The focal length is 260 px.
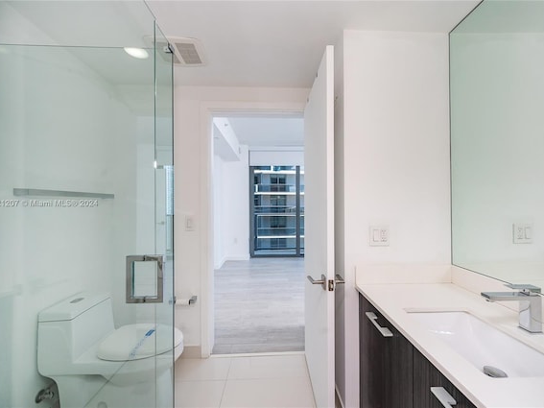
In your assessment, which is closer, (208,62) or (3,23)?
(3,23)

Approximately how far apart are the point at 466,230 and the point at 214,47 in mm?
1861

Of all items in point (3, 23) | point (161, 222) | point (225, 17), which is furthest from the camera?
point (161, 222)

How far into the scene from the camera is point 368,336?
130cm

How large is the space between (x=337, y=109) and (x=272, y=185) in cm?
462

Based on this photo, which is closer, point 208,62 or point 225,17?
point 225,17

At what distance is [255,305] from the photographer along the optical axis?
10.8 feet

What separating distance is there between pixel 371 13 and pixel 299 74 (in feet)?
2.37

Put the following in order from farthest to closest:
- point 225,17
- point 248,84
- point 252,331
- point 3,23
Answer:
point 252,331 → point 248,84 → point 225,17 → point 3,23

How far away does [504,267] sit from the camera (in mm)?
1194

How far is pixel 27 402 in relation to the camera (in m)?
1.28

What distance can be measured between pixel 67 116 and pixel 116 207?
530mm

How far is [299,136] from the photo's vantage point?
4.89 meters

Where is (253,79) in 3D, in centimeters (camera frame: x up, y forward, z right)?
(99, 210, -14)

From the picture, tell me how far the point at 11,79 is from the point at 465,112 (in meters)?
2.16

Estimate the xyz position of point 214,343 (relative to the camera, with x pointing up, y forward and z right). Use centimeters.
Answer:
(-127, 243, -52)

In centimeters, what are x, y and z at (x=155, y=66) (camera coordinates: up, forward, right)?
(83, 161, -70)

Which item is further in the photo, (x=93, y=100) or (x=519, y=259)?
(x=93, y=100)

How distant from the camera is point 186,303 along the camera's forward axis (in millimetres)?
2164

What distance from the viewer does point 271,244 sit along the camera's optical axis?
623 centimetres

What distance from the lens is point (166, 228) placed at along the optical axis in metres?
1.79

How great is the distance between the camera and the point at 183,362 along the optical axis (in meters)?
2.16

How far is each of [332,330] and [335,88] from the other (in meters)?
1.44
